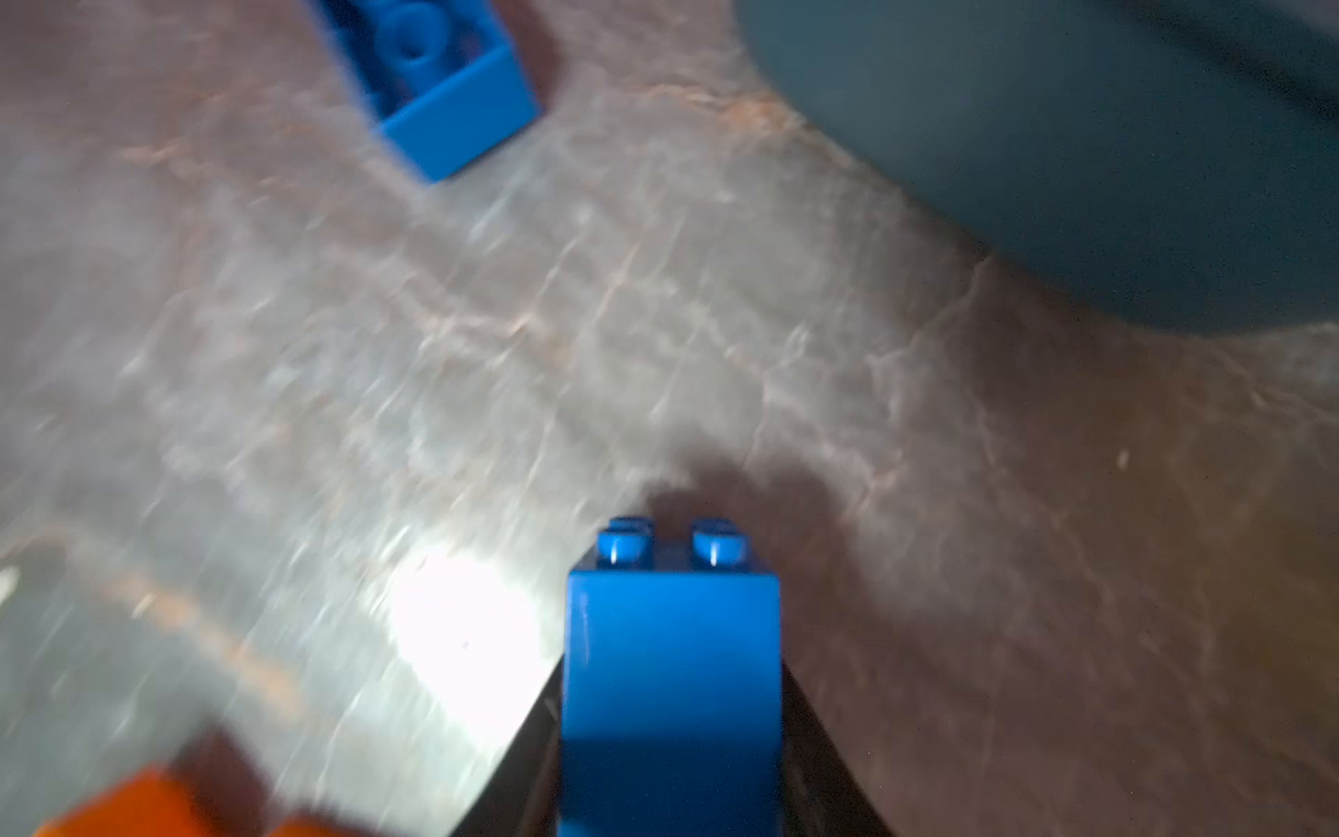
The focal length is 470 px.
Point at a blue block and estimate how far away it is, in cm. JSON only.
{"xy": [671, 669], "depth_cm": 7.0}
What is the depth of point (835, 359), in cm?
10.7
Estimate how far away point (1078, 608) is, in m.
0.099
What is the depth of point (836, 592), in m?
0.102
